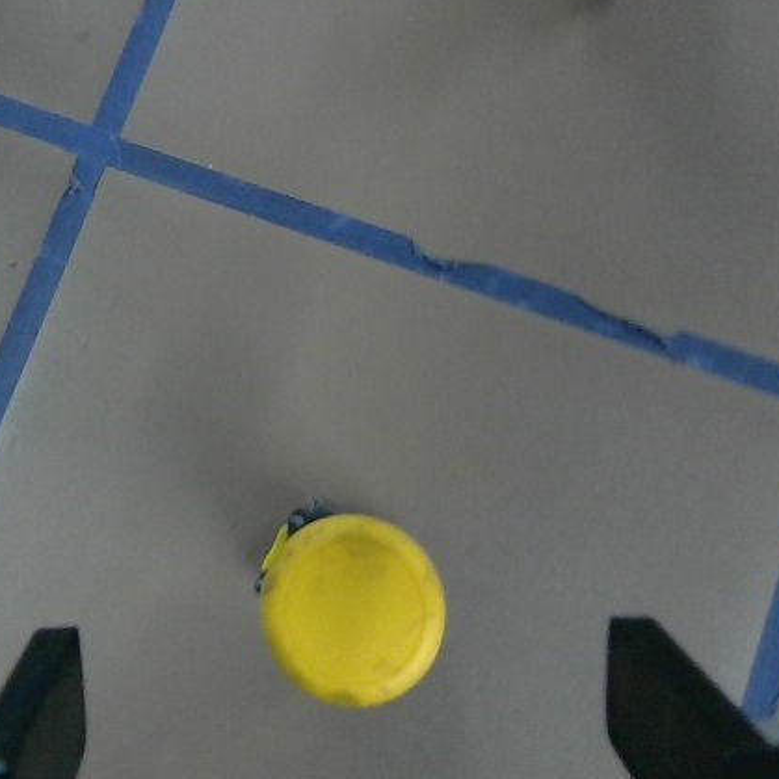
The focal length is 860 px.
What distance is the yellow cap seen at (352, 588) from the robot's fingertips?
Roughly 0.051 m
